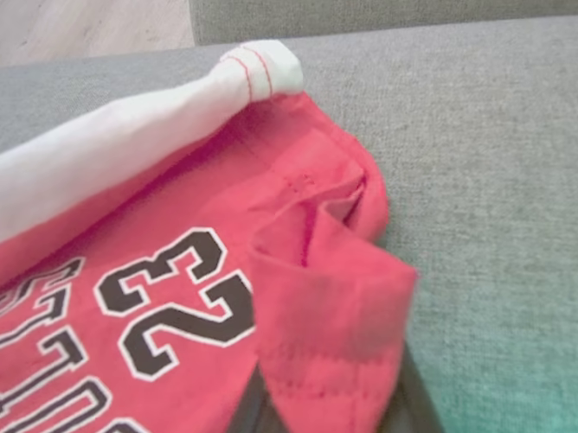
Pick the farther one: the surface at <239, 0> or the surface at <76, 22>.
The surface at <76, 22>.

Pick the farther one: the surface at <79, 42> or the surface at <14, 5>.
The surface at <14, 5>.

Measure the surface at <79, 42> to the surface at <14, 5>, straight line. Use cm.
About 35.1 cm.

what is distance of the surface at <36, 28> to the camera
Use cm.
About 105.2 cm.

how far away is the surface at <36, 28> from the surface at <239, 0>
Use cm.
About 94.6 cm.

